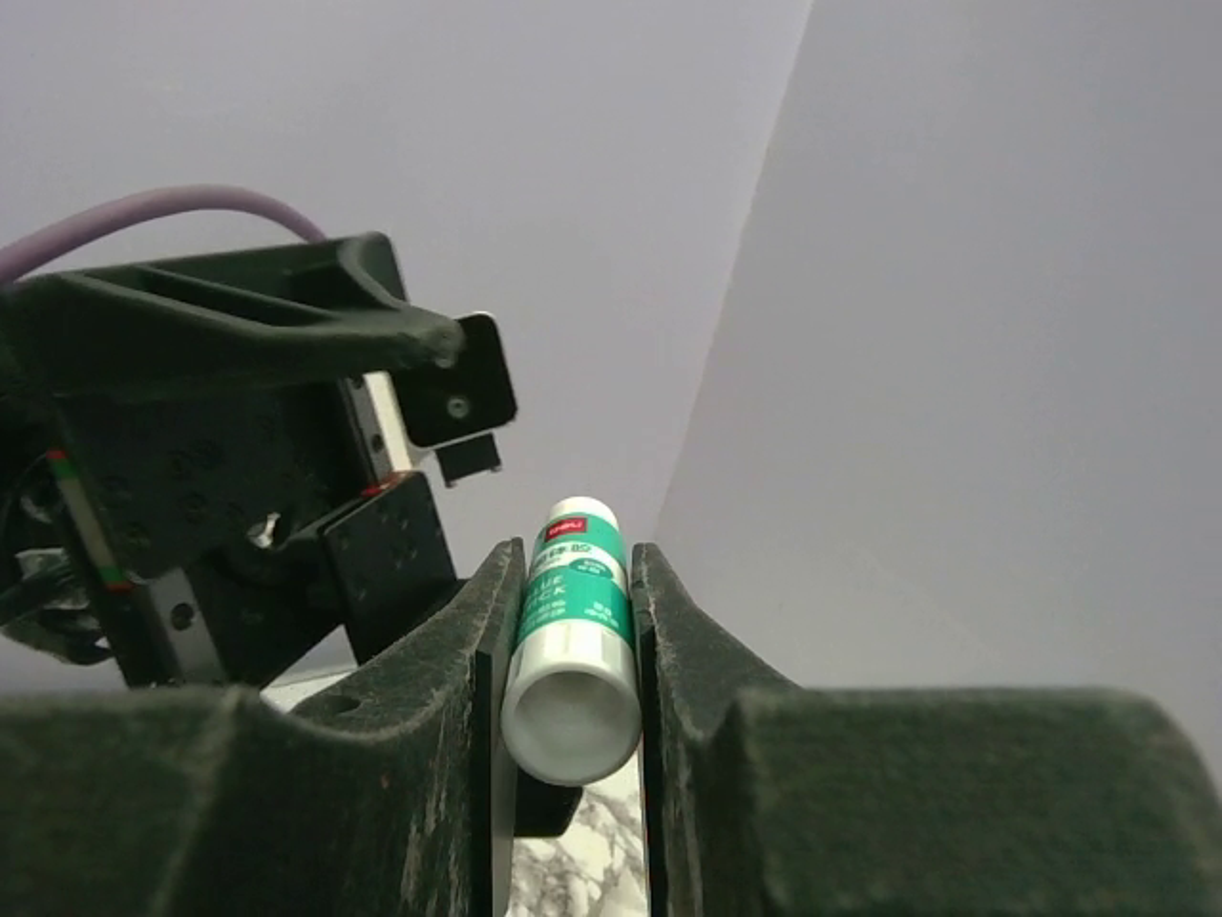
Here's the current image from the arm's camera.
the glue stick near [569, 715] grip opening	1.7 centimeters.
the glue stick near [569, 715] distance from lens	10.3 centimeters.
